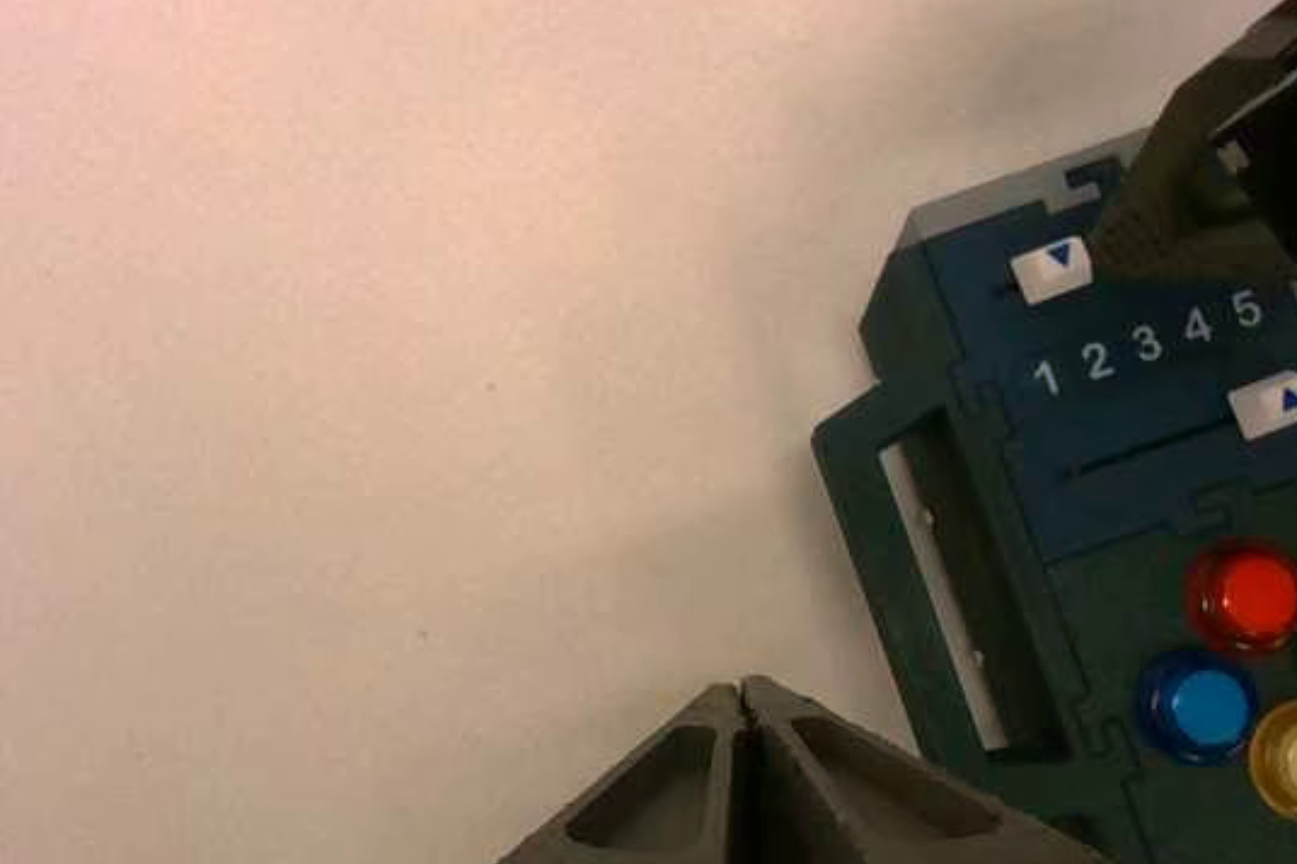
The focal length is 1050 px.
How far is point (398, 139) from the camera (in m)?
0.406
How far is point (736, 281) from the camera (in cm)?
39.4
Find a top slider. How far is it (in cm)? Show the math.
Location: (1053, 267)
Edge pixels: (1018, 283), (1090, 256)
Apparent span = √((1090 − 1018)² + (283 − 256)²) = 77 px
Real span ≈ 2.1 cm
Distance from the camera = focal length × real span ÷ apparent span = 1050 × 2.1 ÷ 77 = 28.6 cm
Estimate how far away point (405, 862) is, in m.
0.381
